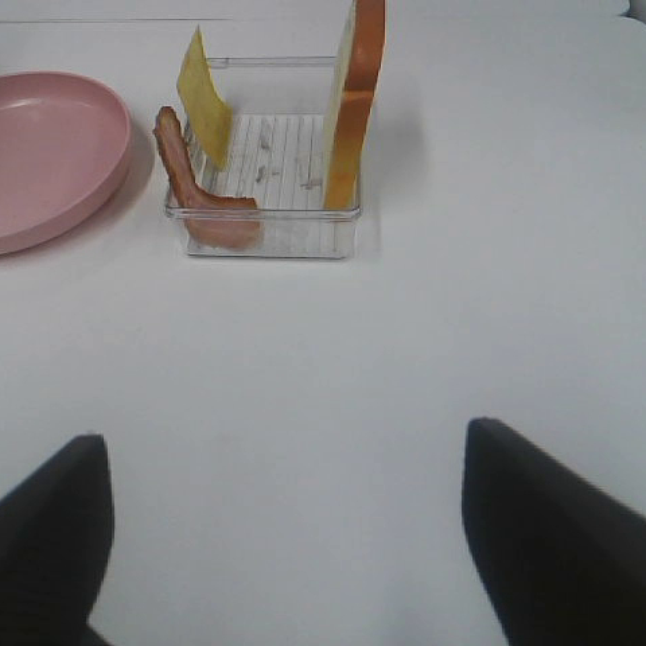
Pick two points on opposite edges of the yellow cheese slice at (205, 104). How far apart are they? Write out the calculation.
Real size ≈ 8.9 cm
Edges: (186, 53), (227, 160)
Apparent size = sqrt((227 - 186)^2 + (160 - 53)^2) = 115 px
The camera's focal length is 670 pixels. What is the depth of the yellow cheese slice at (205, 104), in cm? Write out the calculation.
Distance from the camera = focal length * real size / apparent size = 670 * 8.9 / 115 = 51.9 cm
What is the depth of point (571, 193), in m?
0.50
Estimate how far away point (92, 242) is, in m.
0.50
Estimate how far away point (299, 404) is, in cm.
39.9
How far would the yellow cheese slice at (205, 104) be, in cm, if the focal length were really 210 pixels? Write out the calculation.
Distance from the camera = focal length * real size / apparent size = 210 * 8.9 / 115 = 16.3 cm
